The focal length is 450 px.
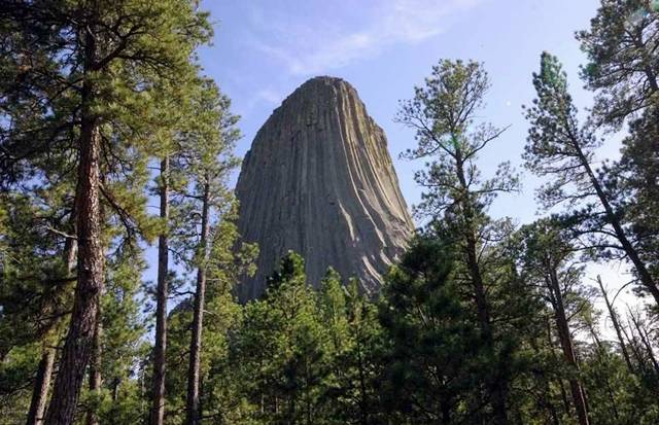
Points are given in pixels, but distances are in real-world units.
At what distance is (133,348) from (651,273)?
1580cm

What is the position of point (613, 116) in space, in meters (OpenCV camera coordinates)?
(8.35, -2.82, 13.09)

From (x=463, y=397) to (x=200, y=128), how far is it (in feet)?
29.5

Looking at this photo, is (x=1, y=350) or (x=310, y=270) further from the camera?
(x=310, y=270)

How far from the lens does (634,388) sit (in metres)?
18.2

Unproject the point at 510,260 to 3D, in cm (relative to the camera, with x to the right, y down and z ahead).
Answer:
(504, 135, 1241)

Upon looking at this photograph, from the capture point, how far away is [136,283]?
13.8 meters

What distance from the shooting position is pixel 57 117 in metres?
7.30

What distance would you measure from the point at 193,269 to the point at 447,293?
7.83 metres

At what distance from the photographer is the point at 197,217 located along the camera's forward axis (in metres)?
15.8

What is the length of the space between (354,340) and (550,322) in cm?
929

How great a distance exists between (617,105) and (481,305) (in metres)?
7.20

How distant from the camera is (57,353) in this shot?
11992 millimetres

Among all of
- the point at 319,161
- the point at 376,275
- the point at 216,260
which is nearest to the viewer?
the point at 216,260

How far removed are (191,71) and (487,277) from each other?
33.2 ft

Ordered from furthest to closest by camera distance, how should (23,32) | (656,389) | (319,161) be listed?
(319,161), (656,389), (23,32)

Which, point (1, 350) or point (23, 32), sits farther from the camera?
point (1, 350)

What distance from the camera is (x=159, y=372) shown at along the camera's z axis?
1202 cm

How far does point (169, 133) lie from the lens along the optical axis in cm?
852

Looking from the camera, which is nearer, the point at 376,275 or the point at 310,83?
the point at 376,275

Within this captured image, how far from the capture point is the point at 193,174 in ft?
47.6

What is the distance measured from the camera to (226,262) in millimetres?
15859

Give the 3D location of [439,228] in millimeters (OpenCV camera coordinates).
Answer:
(3174, 477, 12883)
